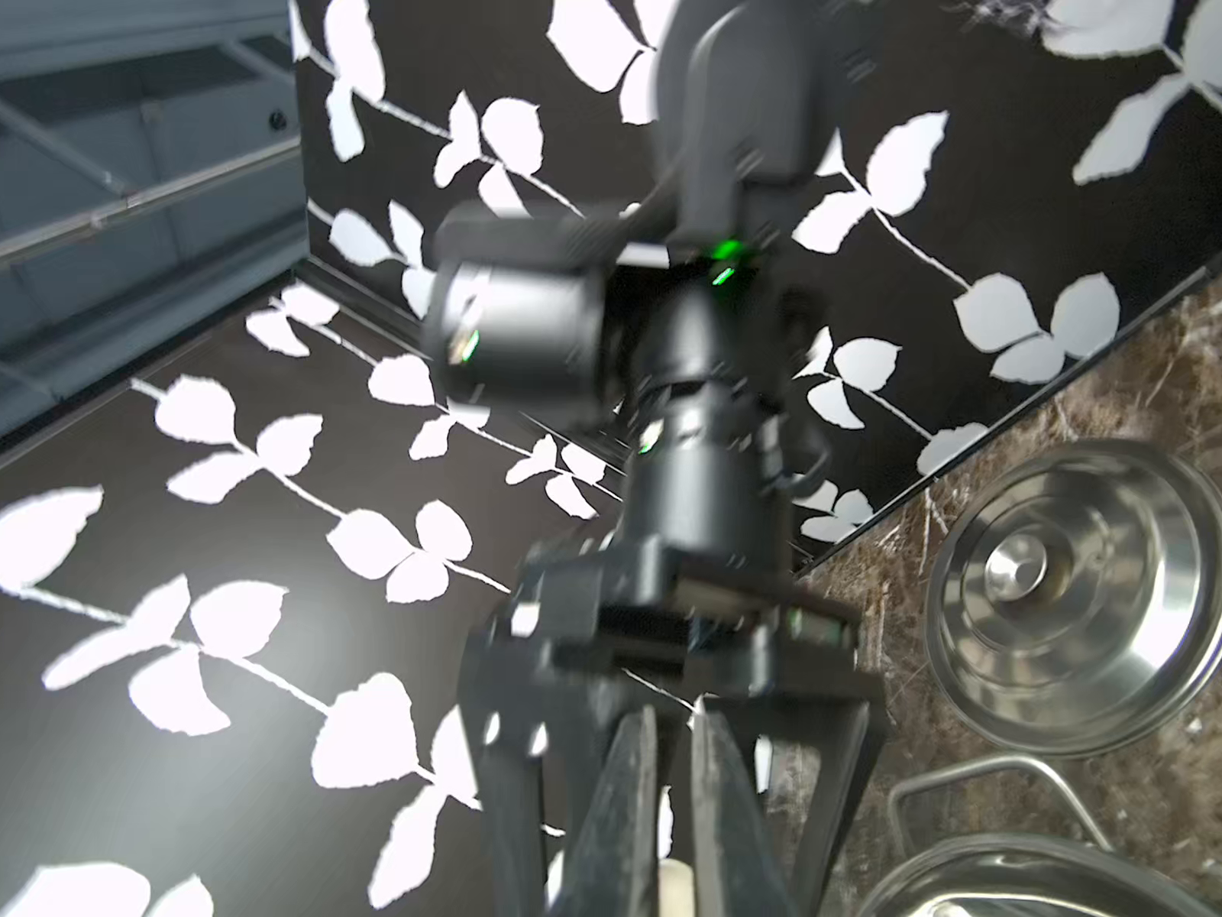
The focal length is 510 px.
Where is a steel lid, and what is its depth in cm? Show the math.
Pixel: (1087, 571)
Endpoints: (1084, 441), (1084, 754)
Size in the image = 754 - 441 = 313 px
Real size: about 24.8 cm
Distance = focal length * real size / size in the image = 510 * 24.8 / 313 = 40.4 cm
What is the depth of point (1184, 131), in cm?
45.0
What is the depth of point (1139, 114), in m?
0.45
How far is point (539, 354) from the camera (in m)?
0.17
